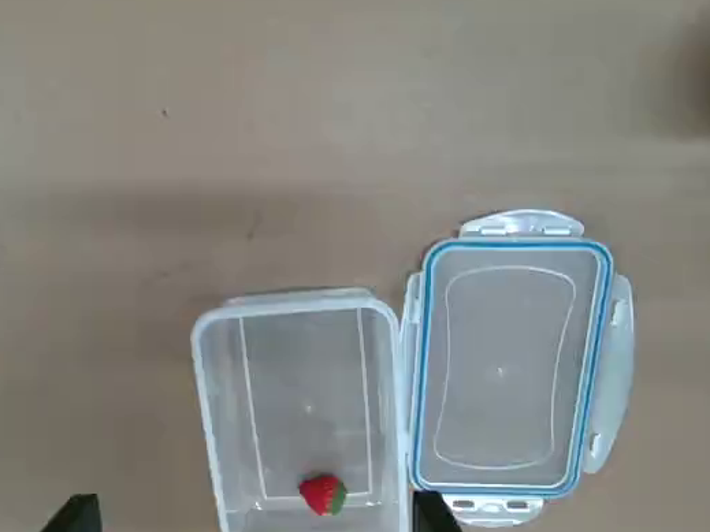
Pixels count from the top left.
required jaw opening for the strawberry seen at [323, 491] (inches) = 1.3
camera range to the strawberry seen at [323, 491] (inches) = 16.4
